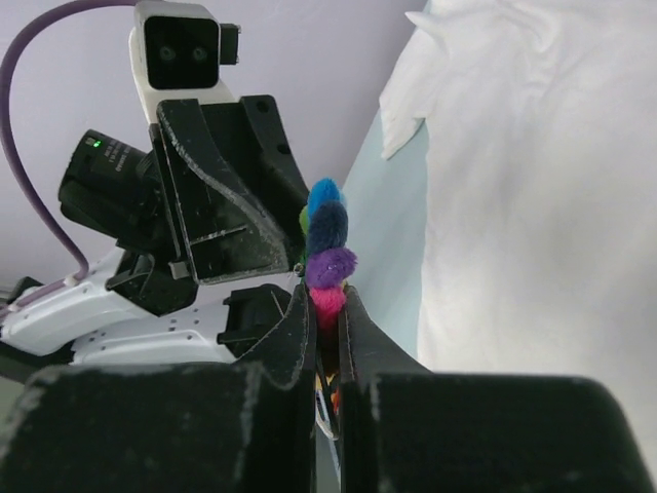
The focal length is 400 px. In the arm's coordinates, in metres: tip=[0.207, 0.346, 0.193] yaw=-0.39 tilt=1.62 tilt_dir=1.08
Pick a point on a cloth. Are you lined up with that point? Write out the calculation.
Cloth: at (532, 92)
Spot straight below the gripper: (633, 392)
Error right in the picture ~ 0.056 m, ignoring height (the point only appears left of the landing spot because of the viewpoint)
Error up in the picture ~ 0.233 m
Picture right, in the arm's axes = (cos(yaw), sin(yaw)) = (cos(-0.39), sin(-0.39)) = (0.925, -0.380)
Picture up, in the arm's axes = (-sin(yaw), cos(yaw)) = (0.380, 0.925)
Move = error right * picture right + error up * picture up = 0.056 * (0.925, -0.380) + 0.233 * (0.380, 0.925) = (0.140, 0.194) m
Target = tip + move = (0.207, 0.346) + (0.140, 0.194) = (0.347, 0.540) m
Length of the move = sqrt(0.140**2 + 0.194**2) = 0.239 m
Lined up (within 0.02 m)? 0.239 >= 0.02, so no
